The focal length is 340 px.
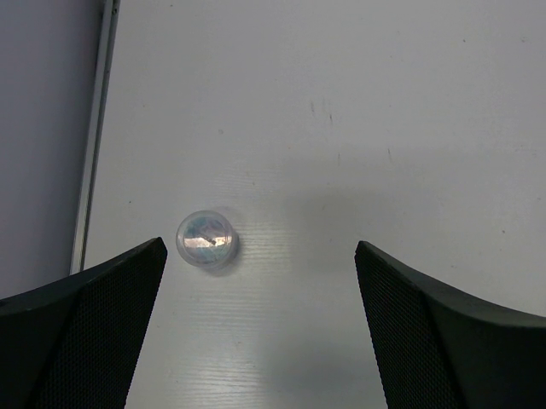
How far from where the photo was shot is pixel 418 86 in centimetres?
44.2

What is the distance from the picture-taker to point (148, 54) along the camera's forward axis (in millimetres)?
459

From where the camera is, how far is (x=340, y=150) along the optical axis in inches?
16.53

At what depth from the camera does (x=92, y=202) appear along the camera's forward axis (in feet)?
1.331

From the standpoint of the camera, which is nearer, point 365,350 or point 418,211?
point 365,350

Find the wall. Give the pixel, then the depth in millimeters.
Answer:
(51, 128), 410 millimeters

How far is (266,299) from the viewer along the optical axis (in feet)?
1.232

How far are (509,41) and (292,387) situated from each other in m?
0.534

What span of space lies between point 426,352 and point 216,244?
0.279 metres

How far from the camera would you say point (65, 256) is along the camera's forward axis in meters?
0.400

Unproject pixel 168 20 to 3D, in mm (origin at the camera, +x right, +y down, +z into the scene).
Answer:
(-148, -266, 474)

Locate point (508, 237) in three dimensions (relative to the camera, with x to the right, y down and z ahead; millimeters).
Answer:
(280, 36, 390)

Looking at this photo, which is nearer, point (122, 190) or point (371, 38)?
point (122, 190)

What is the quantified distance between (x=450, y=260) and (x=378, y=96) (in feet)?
0.737

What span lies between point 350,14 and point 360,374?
1.546ft

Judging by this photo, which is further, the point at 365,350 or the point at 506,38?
the point at 506,38

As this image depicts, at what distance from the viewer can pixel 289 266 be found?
384mm

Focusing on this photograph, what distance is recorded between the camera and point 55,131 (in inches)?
16.32
